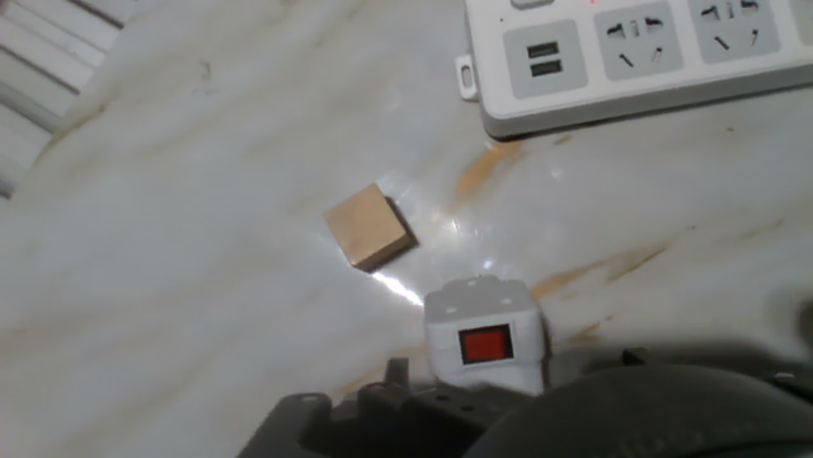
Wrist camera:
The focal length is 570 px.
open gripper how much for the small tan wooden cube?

About 29 millimetres

